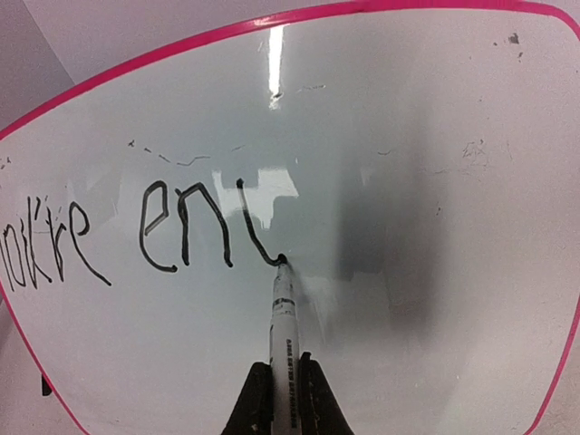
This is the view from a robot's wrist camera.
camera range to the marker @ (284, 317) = 4.1 in
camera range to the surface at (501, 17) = 3.7 in
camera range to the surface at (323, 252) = 5.3 in
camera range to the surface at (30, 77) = 18.8 in
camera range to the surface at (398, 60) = 4.2 in
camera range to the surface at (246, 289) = 5.7 in
